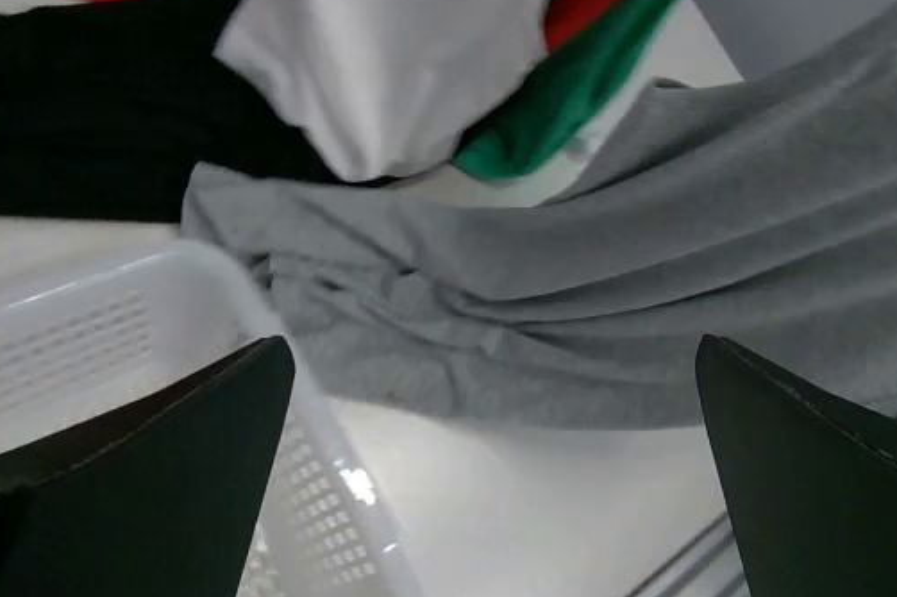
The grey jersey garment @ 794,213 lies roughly 0.260 meters from the fingertips.
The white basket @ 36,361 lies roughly 0.338 meters from the fingertips.
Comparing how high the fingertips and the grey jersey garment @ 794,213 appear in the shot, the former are lower.
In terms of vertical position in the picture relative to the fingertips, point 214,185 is further up.
